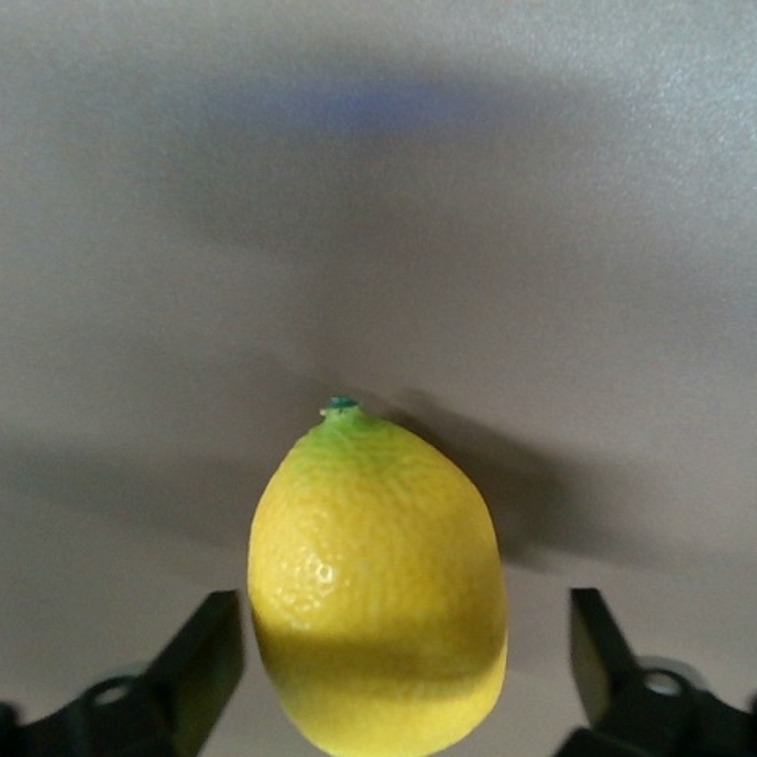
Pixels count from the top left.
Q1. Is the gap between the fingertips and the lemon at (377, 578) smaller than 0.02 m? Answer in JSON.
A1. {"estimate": false}

